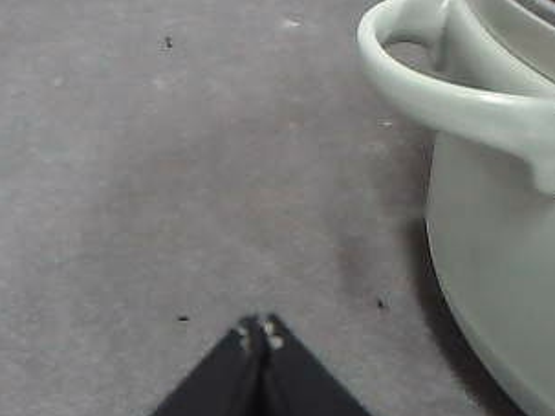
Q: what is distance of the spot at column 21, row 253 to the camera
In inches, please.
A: It's about 13.5 inches away.
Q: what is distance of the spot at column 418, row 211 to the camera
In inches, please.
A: It's about 14.1 inches away.
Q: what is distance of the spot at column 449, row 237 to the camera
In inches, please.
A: It's about 10.5 inches away.
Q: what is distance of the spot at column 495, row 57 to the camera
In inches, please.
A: It's about 8.2 inches away.
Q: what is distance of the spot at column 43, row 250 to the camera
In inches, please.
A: It's about 13.6 inches away.
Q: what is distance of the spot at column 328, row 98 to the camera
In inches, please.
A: It's about 17.4 inches away.
